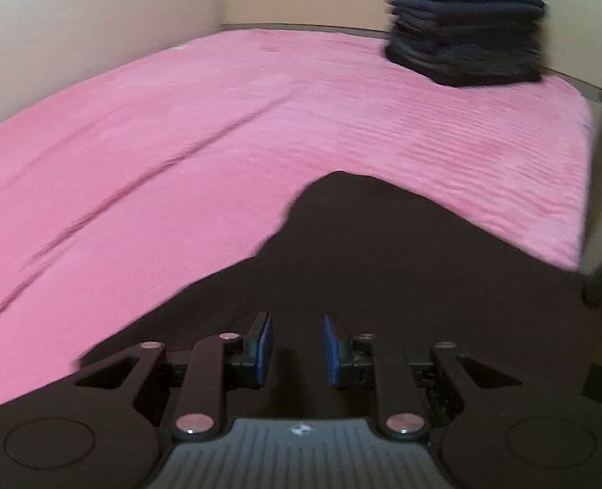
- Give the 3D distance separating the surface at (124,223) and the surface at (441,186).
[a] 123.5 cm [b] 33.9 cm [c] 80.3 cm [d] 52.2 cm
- [b]
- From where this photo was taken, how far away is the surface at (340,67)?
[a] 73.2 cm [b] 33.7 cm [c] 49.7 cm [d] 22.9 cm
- [a]
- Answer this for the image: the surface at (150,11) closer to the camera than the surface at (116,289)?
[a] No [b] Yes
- [a]
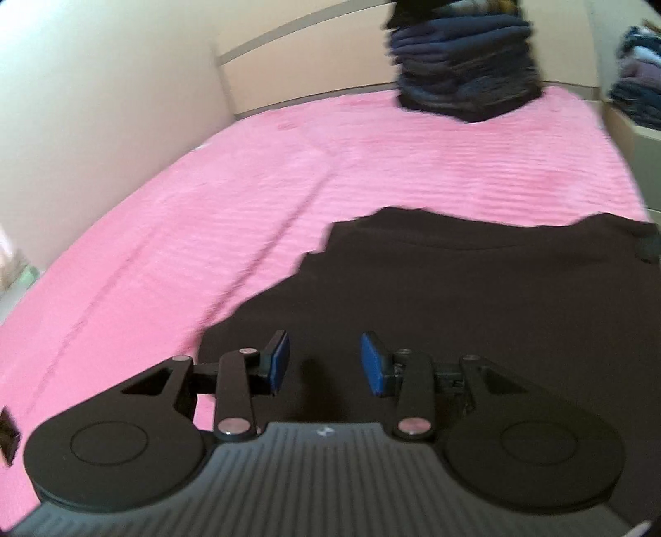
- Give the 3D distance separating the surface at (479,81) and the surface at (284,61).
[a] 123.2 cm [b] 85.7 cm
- [b]
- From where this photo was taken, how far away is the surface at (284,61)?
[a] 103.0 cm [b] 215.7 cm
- [a]
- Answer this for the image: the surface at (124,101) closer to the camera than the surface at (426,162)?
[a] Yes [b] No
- [b]
